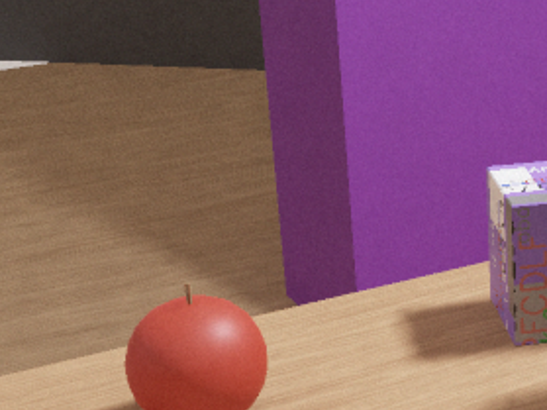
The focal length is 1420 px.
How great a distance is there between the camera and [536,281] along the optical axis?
2.304ft

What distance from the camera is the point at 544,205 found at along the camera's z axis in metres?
0.689

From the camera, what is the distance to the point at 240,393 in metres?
0.641

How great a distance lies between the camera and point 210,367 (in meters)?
0.632
